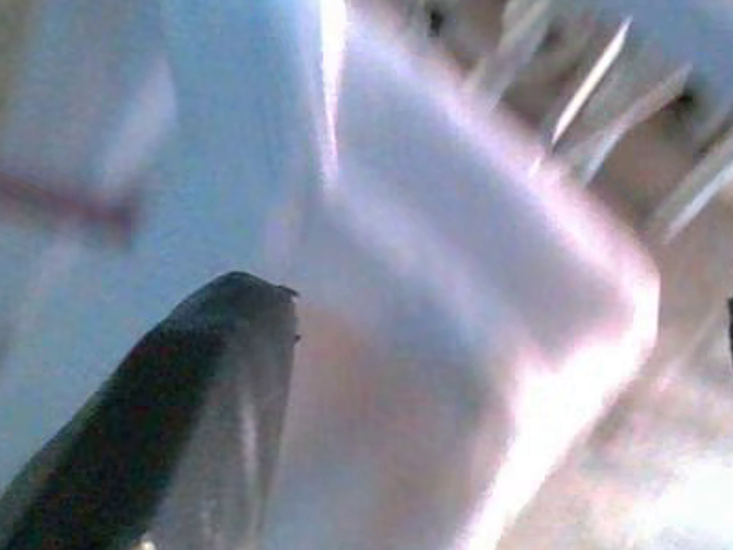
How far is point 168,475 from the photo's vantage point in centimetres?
6.2

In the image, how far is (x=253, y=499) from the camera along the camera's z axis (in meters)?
0.080

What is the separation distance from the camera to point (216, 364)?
0.238ft

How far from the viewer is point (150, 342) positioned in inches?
3.06

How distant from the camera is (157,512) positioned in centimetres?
6.0
